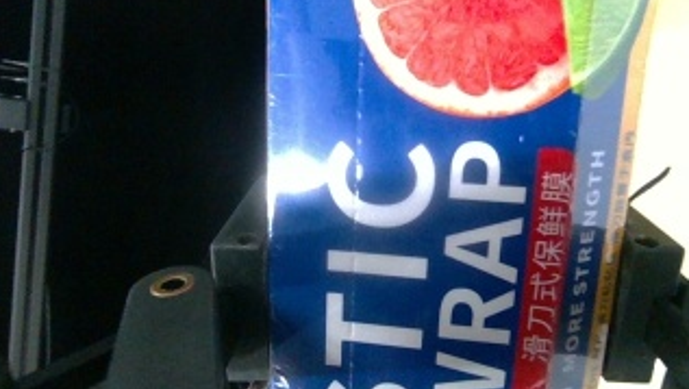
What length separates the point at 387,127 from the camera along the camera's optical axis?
0.066 m

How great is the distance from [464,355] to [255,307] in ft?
0.111

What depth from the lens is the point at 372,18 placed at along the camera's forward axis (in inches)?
2.48

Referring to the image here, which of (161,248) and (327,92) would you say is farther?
(161,248)

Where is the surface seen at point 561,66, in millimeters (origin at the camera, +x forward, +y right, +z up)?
(60, 29, 17)

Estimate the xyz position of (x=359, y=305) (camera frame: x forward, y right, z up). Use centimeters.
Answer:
(7.3, 0.2, -1.7)

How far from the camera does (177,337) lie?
6.3 cm

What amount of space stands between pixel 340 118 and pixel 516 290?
0.036 m

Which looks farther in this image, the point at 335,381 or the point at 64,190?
the point at 64,190

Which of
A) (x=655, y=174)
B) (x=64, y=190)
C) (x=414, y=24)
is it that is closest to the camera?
(x=414, y=24)

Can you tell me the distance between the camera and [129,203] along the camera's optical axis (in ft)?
2.781

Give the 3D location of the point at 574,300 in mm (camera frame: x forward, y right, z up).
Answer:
(67, 34, -16)

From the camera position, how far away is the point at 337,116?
6.7cm

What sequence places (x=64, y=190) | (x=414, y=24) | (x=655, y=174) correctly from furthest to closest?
(x=64, y=190)
(x=655, y=174)
(x=414, y=24)

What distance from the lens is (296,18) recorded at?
65 mm

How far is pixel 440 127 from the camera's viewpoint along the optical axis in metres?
0.065

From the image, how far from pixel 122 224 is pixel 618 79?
0.896 metres

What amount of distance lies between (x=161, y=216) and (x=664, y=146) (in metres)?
0.813

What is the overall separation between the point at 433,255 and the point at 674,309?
37 millimetres

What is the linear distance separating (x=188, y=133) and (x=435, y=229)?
867 mm

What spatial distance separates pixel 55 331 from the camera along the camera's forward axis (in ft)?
2.696

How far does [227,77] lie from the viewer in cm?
88.2

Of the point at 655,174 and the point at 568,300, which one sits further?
the point at 655,174
